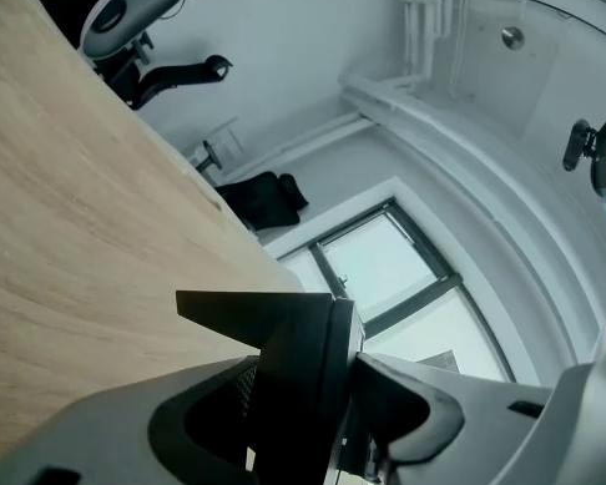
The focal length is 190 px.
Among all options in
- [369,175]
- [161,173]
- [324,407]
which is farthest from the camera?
[369,175]

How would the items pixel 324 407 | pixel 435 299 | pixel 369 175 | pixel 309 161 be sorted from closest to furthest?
pixel 324 407
pixel 435 299
pixel 369 175
pixel 309 161

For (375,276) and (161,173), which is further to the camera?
(375,276)

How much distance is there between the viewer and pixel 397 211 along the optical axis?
65.24 inches

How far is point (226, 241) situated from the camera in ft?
1.111

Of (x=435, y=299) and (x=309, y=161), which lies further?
(x=309, y=161)

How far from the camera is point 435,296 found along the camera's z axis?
3.934 feet

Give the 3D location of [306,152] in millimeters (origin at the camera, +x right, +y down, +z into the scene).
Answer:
(29, -829, 1676)

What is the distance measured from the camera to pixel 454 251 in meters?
1.182

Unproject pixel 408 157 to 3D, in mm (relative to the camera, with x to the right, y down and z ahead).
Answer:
(966, -803, 1569)

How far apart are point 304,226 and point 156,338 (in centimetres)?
146.0

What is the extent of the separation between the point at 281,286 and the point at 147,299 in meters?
0.432

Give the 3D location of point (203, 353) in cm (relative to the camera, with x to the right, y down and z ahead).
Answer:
(-9.2, 10.1, 14.4)

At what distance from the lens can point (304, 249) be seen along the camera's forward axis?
1.747m

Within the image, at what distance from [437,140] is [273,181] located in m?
1.299

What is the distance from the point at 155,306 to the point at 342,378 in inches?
5.99

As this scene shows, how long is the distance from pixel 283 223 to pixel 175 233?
1248 millimetres

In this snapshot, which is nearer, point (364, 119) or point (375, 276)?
point (375, 276)

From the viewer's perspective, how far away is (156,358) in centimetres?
10.0

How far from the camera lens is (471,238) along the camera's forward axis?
1086mm

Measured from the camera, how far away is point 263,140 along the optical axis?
1.885 meters

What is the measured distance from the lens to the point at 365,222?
1.725 m

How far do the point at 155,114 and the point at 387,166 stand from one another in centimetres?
205.9
